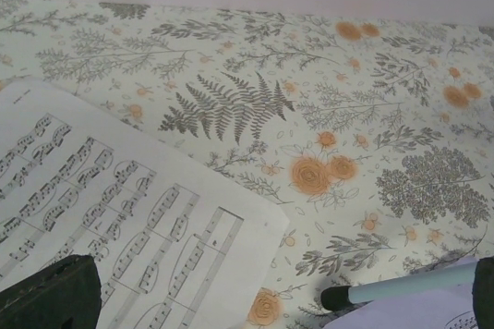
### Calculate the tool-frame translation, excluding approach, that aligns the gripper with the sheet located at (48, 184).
left 204 mm / down 114 mm

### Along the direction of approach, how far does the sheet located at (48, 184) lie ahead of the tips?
about 218 mm

